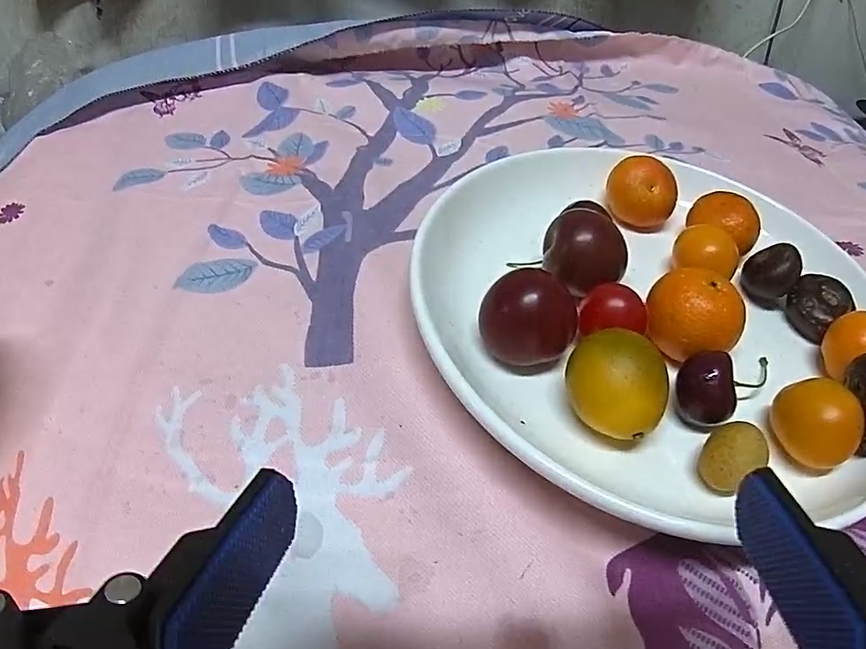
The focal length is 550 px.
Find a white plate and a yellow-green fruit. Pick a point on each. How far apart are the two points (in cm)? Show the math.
White plate: at (489, 223), depth ≈ 27.8 cm
Yellow-green fruit: at (617, 378), depth ≈ 18.5 cm
Gap in the image plane ≈ 8.6 cm
Depth gap = 27.8 - 18.5 = 9.3 cm
Total distance = √(gap in the image plane² + depth gap²) = √(8.6² + 9.3²) = 12.7 cm
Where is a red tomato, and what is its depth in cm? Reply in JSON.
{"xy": [612, 307], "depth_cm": 21.9}
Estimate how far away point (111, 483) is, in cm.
16.0
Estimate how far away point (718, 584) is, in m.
0.171
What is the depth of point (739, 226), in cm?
28.5
